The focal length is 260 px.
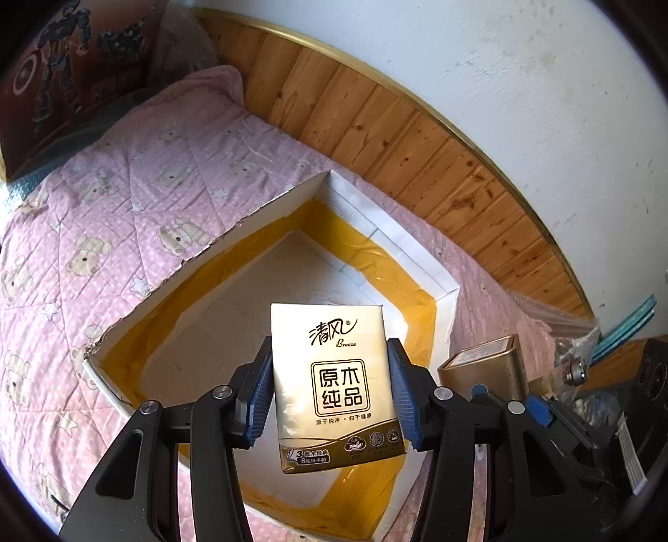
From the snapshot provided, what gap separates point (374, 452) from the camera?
8.6 cm

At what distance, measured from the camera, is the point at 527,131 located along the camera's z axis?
0.359 meters

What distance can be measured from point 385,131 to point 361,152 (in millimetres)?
76

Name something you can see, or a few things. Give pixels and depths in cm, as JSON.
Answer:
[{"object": "gold tissue pack", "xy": [334, 384], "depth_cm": 9.6}, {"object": "tin", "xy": [489, 367], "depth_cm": 10.2}]

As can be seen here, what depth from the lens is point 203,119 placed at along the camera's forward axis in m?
0.405

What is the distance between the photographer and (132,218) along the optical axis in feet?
0.841

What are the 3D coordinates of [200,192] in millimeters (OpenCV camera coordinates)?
(-191, -123, 330)

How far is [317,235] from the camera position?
355 millimetres

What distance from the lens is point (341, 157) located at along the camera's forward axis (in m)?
0.545

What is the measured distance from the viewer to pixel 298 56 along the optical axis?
387 millimetres

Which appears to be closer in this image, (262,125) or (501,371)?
(501,371)

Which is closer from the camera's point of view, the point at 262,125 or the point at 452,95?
the point at 452,95

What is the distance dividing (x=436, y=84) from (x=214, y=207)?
468 mm

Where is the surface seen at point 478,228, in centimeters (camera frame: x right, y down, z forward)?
(37.3, -12.1, 56.6)

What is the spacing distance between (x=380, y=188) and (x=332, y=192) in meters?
0.315

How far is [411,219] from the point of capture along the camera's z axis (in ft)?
1.830

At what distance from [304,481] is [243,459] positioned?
0.068 m

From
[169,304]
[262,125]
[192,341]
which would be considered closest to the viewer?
[169,304]
